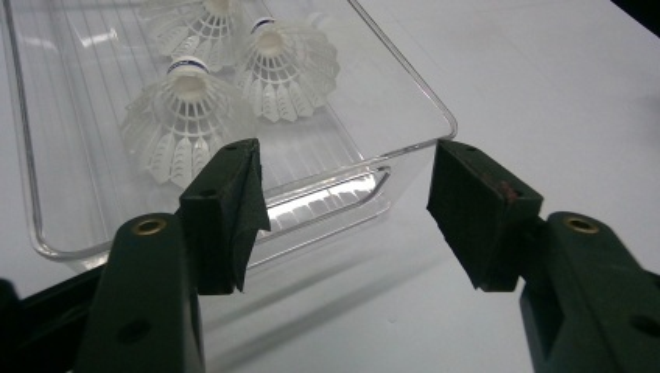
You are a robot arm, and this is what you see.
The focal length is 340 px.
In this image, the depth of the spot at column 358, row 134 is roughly 9 in.
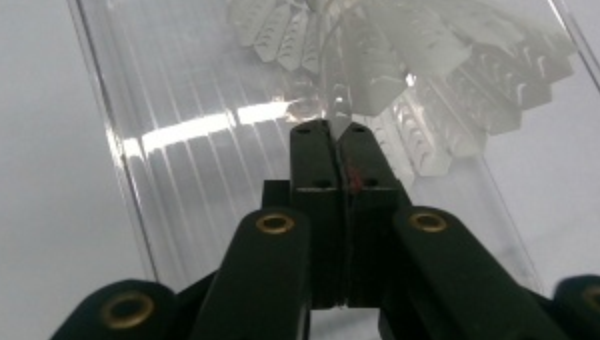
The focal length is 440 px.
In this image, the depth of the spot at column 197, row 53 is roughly 8 in.
